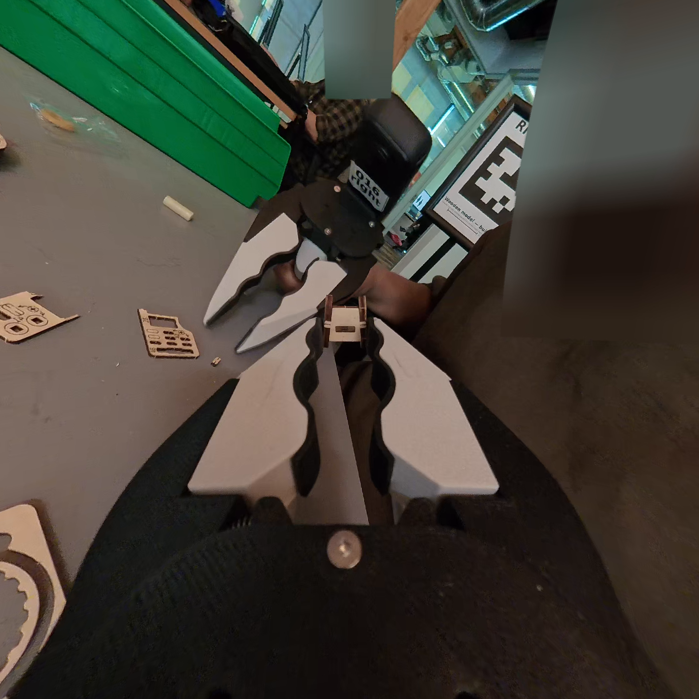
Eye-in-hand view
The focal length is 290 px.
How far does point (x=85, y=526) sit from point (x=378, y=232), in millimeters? Approx. 249 millimeters.
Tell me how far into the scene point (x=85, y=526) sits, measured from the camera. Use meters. Approx. 0.108 meters.
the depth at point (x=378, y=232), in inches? Approx. 9.8 inches.
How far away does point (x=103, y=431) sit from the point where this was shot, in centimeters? Approx. 13.1 centimeters.
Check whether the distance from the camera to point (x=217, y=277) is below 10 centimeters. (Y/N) N.
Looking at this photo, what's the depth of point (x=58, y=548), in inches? Approx. 4.0 inches.
